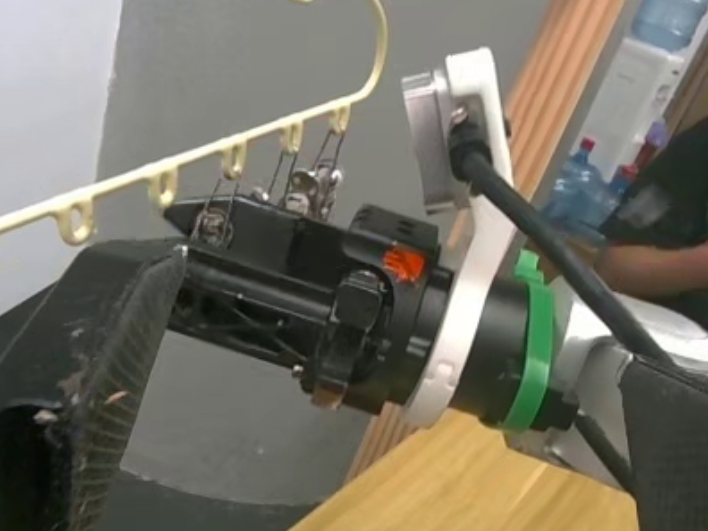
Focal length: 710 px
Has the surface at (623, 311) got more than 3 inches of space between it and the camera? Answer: Yes
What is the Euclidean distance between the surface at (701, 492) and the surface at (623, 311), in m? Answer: About 0.104 meters
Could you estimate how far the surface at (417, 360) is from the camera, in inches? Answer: About 8.1 inches
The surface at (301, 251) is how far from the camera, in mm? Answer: About 212 millimeters
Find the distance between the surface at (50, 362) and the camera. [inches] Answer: About 2.6 inches
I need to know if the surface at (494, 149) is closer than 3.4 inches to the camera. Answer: No
